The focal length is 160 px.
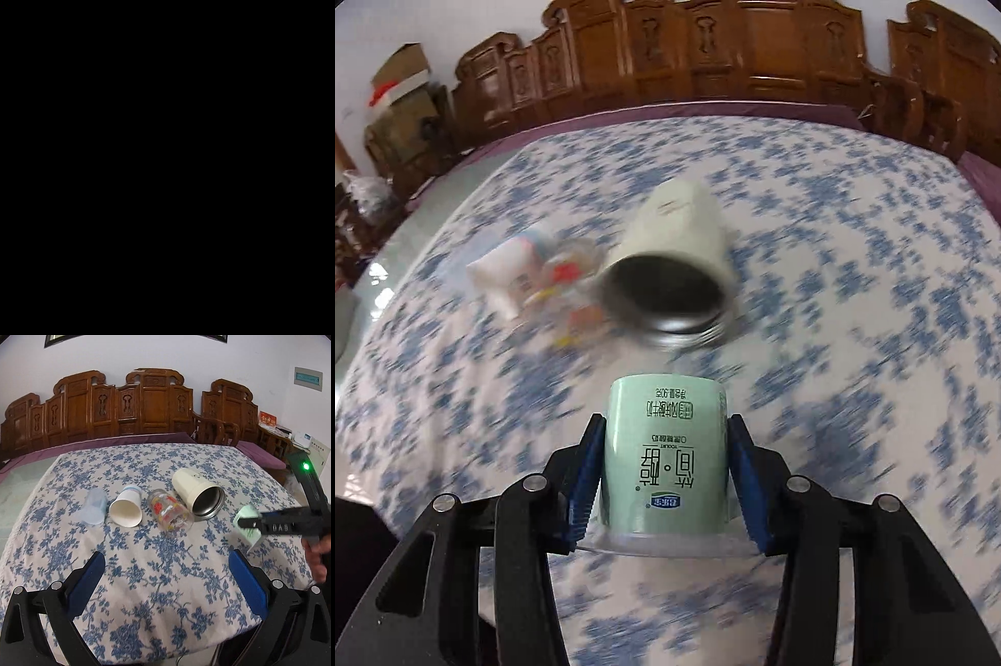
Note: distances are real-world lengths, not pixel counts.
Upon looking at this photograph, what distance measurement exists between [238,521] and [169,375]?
146.7 cm

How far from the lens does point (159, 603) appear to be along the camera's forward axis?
0.21m

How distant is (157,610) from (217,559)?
0.505 ft

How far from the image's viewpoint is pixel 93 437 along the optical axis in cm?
124.7

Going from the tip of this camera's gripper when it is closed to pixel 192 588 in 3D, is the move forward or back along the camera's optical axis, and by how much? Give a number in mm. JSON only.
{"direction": "forward", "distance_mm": 109}

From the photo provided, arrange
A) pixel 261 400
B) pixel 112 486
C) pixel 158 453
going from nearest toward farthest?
1. pixel 112 486
2. pixel 158 453
3. pixel 261 400

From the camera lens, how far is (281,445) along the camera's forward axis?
116.5 centimetres

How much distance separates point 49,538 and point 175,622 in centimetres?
32.2

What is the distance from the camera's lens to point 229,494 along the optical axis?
466 mm

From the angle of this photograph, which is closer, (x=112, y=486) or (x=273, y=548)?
(x=273, y=548)

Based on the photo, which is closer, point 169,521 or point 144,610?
point 144,610

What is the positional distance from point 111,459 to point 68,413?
105.1 centimetres

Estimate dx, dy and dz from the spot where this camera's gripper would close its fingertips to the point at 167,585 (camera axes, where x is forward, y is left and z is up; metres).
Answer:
(0.113, -0.001, -0.103)

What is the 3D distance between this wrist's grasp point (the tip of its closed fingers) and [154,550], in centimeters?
18.0

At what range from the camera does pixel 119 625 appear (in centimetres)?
17.7

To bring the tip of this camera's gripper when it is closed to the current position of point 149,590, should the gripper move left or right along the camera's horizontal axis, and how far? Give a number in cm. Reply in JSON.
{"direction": "left", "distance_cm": 2.9}

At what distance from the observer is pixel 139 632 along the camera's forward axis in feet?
0.56

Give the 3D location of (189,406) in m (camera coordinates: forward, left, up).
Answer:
(1.275, -0.223, 0.883)

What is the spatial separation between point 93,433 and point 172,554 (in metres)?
1.36

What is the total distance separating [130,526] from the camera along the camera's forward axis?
342 mm

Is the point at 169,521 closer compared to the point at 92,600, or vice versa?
the point at 92,600

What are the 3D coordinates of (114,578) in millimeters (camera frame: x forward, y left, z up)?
(243, 91, -136)

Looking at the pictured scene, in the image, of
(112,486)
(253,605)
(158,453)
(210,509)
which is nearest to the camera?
(253,605)

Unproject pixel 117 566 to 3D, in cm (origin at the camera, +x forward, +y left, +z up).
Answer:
(26.2, 8.9, -12.1)

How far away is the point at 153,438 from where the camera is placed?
3.955 feet

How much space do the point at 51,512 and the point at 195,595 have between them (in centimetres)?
41.0

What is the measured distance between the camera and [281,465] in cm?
107.7
